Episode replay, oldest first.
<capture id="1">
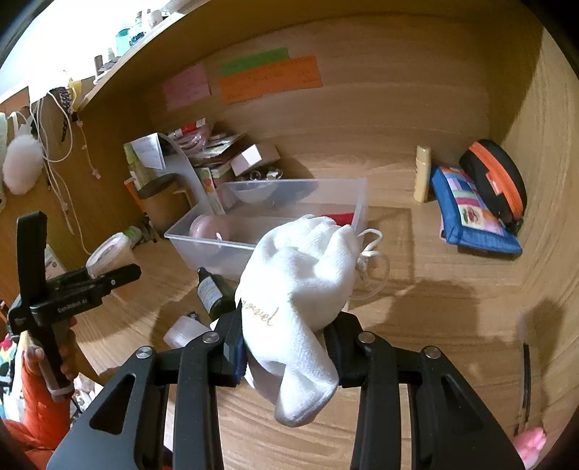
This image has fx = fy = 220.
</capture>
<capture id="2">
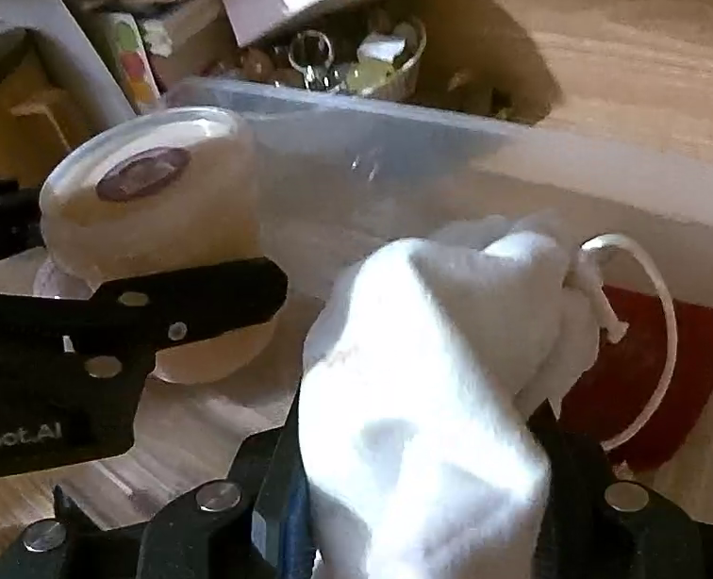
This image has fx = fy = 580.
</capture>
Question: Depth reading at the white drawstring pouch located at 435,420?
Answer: 0.081 metres

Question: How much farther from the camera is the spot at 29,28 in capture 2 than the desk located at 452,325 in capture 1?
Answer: 0.098 metres

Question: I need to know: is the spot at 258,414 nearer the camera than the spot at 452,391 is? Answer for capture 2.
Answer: no

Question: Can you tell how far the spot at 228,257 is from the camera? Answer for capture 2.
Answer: 0.156 metres

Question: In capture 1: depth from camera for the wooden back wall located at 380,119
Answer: 0.330 metres

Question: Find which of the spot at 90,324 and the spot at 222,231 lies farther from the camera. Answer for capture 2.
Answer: the spot at 222,231

